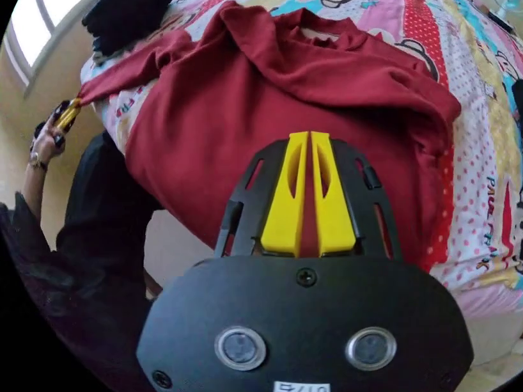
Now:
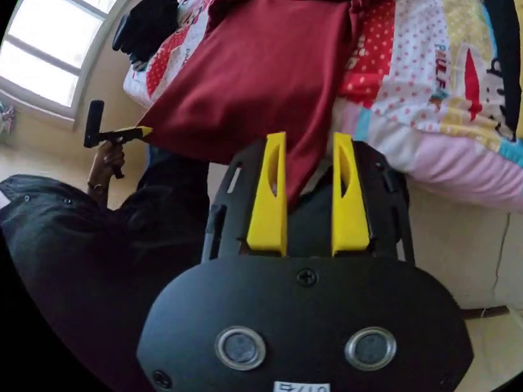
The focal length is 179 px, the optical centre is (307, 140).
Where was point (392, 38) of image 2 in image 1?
[452, 163]
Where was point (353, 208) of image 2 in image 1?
moved
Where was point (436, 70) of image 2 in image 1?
[488, 212]
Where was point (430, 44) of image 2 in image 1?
[483, 176]
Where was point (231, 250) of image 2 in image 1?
on the gripper
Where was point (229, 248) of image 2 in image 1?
on the gripper
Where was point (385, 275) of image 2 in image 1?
on the gripper
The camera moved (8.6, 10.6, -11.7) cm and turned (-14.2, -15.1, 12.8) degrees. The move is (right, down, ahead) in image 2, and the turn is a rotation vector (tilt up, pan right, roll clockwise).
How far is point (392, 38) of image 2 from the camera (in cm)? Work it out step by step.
Match in image 1: (452, 163)
Lens distortion: too large to triangulate
Depth: about 24.1 cm
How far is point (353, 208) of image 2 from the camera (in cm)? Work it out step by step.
Match in image 1: it moved, so can't triangulate
Depth: about 7.1 cm
